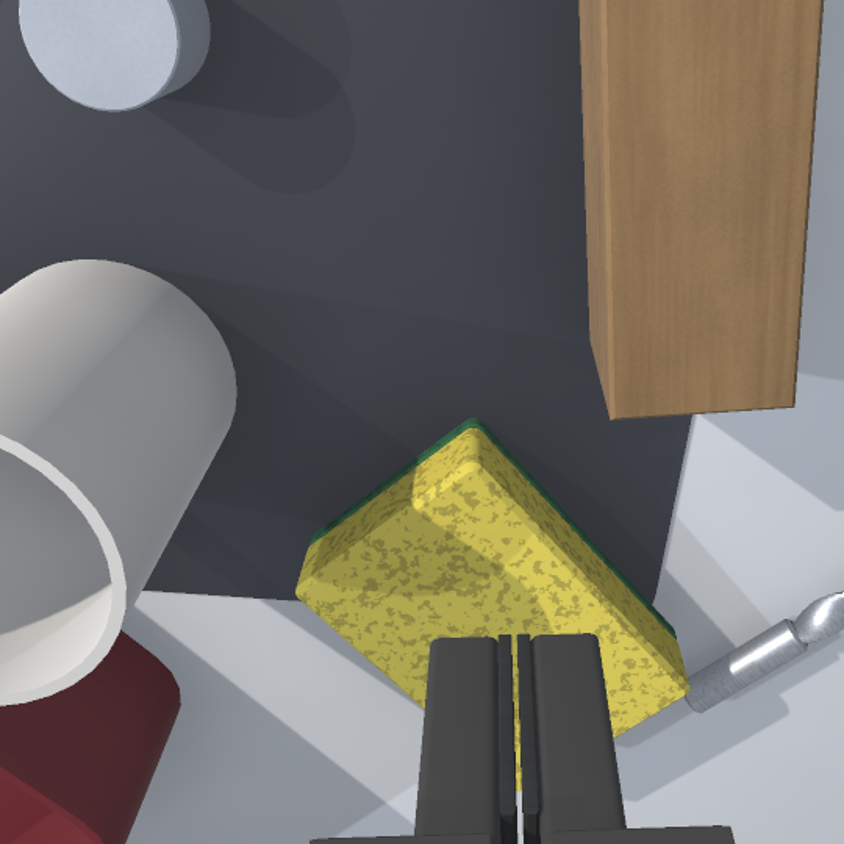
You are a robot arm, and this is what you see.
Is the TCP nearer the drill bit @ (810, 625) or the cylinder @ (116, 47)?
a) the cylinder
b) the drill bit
a)
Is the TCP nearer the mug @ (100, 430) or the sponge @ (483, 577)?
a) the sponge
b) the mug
b)
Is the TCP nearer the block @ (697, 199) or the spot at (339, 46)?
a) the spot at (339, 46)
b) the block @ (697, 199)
b)
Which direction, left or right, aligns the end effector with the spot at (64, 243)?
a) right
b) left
b)
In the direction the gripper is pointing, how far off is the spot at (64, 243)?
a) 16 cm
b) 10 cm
a)
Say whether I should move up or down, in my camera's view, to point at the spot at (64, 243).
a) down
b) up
b)
